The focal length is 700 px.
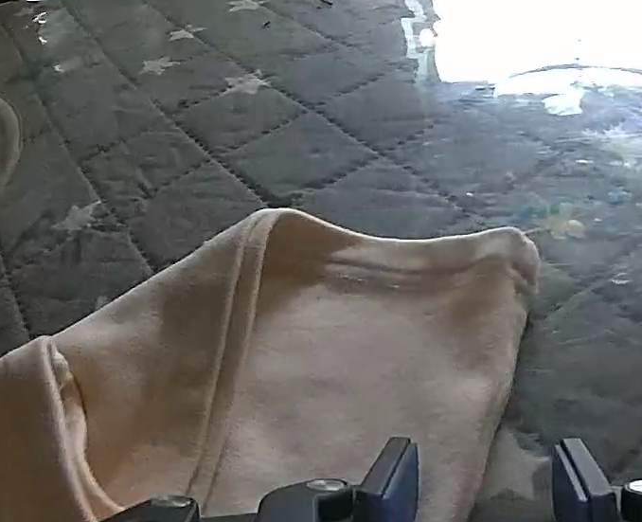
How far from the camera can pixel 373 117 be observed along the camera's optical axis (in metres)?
0.316

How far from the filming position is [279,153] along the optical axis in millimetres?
303

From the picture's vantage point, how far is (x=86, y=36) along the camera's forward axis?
46.6 centimetres

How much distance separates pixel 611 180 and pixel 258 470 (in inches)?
6.89

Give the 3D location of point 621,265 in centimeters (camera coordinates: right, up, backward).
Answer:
(10.1, -0.1, -22.2)

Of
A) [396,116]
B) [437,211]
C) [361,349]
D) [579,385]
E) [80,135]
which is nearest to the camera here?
[579,385]

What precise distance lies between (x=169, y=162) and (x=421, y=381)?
17.1 centimetres

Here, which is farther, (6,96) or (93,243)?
(6,96)

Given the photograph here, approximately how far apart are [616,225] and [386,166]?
96 mm

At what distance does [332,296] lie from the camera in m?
0.228

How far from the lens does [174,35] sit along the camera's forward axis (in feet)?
1.419

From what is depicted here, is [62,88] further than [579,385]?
Yes

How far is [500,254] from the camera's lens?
0.770ft

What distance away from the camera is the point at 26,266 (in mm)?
273

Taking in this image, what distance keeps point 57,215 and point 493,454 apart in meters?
0.215

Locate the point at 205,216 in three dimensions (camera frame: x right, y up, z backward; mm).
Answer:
(-46, 18, -277)

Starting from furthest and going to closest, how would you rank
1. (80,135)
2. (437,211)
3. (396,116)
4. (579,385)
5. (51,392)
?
(80,135)
(396,116)
(437,211)
(579,385)
(51,392)

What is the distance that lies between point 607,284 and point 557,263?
0.019 metres

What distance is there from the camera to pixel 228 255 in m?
0.230

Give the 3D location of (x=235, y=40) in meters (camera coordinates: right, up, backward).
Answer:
(-0.056, 0.132, -0.410)

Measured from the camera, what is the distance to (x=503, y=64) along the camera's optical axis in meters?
0.340

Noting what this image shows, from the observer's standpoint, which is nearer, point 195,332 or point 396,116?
point 195,332

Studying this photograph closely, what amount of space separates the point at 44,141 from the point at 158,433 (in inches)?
8.64
